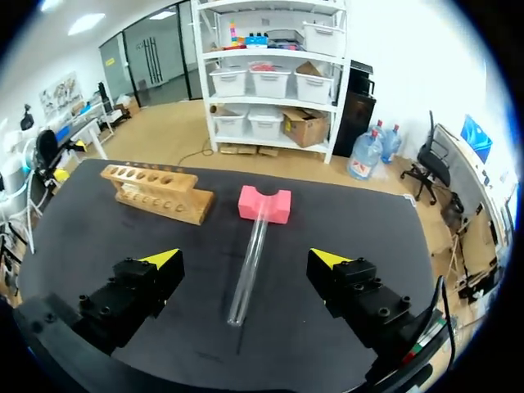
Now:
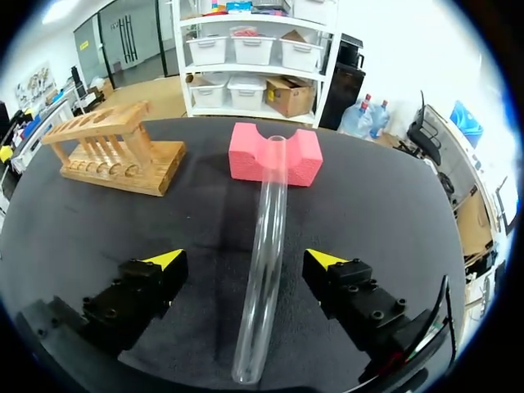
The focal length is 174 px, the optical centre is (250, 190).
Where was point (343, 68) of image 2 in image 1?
[354, 97]
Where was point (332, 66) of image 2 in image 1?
[343, 96]
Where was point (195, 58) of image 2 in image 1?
[217, 90]
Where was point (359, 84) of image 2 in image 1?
[370, 112]
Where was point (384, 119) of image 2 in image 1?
[395, 143]
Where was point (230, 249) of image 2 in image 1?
[236, 255]
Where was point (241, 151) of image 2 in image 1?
[245, 205]
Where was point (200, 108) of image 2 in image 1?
[222, 136]
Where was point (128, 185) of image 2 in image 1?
[177, 216]
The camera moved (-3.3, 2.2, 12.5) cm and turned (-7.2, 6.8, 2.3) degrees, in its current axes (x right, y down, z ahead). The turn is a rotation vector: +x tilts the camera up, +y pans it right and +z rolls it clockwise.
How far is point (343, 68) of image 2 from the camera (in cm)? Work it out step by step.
In image 1: (354, 97)
Lens distortion: too large to triangulate
Depth ≈ 101.0 cm
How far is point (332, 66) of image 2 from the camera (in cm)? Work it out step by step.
In image 1: (343, 96)
Lens distortion: too large to triangulate
Depth ≈ 91.8 cm
